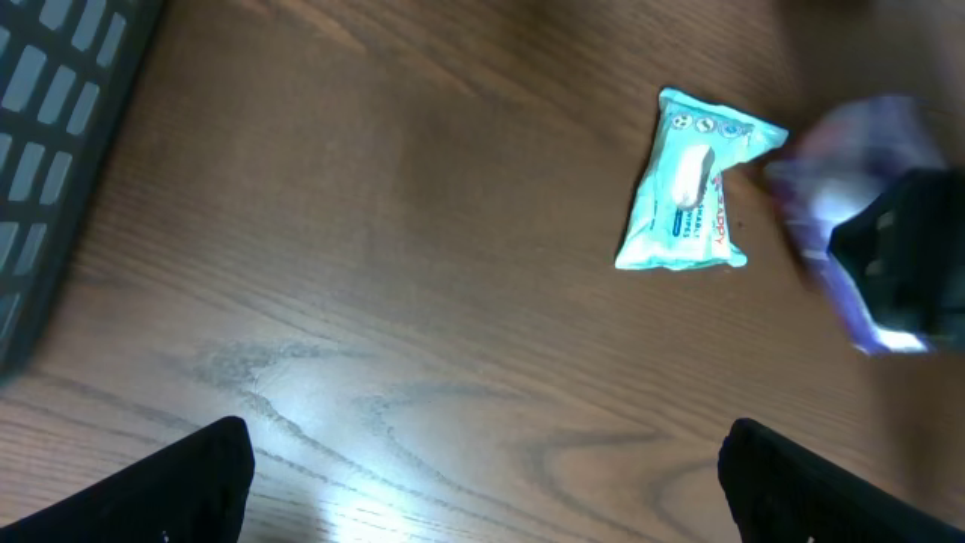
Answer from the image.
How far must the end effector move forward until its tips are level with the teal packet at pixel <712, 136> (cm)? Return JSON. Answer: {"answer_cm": 28.3}
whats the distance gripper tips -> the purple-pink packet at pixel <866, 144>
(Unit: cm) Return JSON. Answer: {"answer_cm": 36.2}
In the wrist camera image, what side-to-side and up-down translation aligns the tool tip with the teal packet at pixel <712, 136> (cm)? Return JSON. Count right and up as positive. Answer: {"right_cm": 16.1, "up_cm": 0.7}
